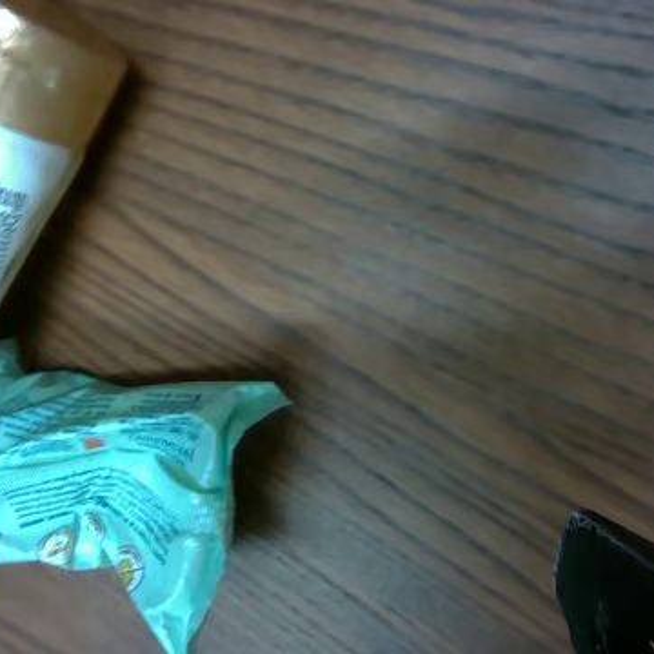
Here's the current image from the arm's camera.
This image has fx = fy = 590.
Prompt: How far must the fingertips go to be at the teal packet?
A) 0.18 m
B) 0.09 m
C) 0.12 m
Response: B)

